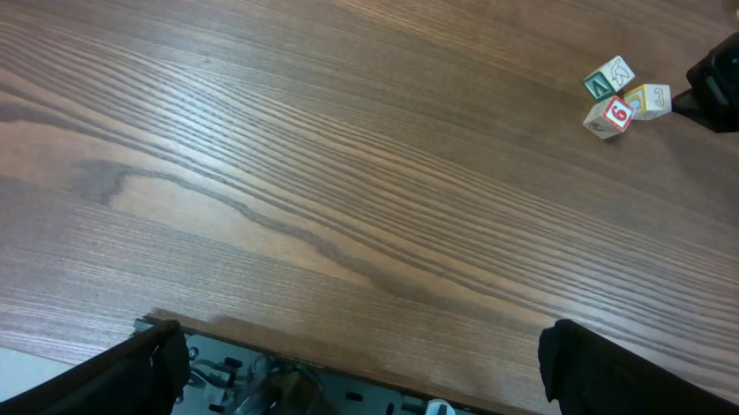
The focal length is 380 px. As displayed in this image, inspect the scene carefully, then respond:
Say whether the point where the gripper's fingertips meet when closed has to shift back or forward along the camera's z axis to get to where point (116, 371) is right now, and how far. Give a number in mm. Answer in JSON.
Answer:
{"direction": "back", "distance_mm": 25}

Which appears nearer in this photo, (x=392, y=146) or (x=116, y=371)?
(x=116, y=371)

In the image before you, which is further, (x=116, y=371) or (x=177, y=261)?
(x=177, y=261)

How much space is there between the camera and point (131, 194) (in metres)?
0.34

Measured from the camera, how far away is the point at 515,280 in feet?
1.23

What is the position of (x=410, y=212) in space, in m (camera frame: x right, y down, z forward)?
(0.038, 0.004, 0.368)

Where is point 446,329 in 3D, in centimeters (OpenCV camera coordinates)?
(7.1, 11.5, 35.7)

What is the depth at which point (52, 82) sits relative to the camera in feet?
1.12

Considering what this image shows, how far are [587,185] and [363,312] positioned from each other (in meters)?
0.27

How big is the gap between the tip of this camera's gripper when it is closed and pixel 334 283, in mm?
259

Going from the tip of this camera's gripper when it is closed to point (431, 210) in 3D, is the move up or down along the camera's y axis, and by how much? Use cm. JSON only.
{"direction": "up", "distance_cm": 3.2}

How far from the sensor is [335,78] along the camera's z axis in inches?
14.81

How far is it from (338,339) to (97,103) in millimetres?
313

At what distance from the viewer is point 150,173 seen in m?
0.34

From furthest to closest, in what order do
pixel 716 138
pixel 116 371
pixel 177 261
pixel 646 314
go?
pixel 716 138
pixel 646 314
pixel 177 261
pixel 116 371

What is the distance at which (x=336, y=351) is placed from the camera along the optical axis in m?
0.34

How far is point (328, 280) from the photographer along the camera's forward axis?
34.9 centimetres

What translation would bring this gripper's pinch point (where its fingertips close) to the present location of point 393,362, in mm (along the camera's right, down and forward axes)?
(21, 109, 252)

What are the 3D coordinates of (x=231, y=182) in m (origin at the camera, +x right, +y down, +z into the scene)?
(-0.131, -0.024, 0.350)

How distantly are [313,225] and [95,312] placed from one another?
20.2cm

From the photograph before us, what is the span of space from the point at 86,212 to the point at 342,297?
242mm

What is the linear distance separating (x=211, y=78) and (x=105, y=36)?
0.11 meters

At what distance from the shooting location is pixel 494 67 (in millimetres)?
403

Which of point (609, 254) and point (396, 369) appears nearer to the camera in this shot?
point (396, 369)

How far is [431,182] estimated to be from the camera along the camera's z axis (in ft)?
1.23

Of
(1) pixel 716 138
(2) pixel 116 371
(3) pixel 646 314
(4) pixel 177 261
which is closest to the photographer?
(2) pixel 116 371

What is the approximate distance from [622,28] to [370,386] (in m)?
0.48
